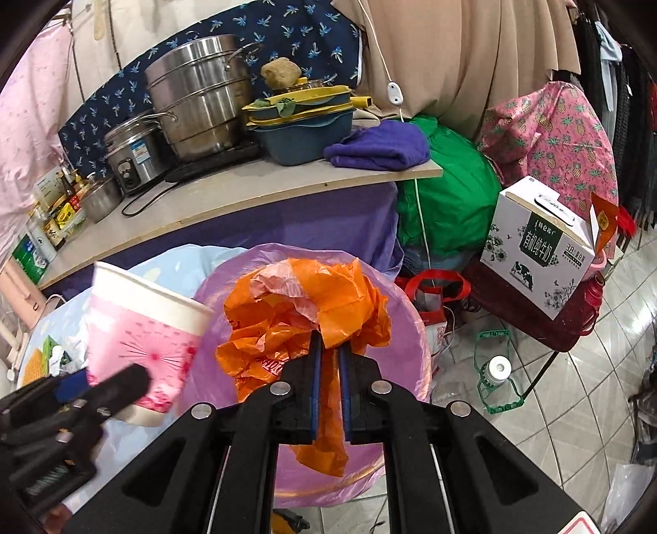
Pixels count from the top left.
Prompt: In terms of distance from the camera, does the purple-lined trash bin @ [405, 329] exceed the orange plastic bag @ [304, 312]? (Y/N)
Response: Y

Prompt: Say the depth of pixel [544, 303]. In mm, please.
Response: Pixel [544, 303] sits about 455 mm away.

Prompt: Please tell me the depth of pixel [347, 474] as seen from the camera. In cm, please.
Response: 13.6 cm or so.

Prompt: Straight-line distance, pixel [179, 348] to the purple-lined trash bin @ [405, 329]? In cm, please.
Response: Just about 19.0 cm.

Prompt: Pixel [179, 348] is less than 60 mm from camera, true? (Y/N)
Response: N

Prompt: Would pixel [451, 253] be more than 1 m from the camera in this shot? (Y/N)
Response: N

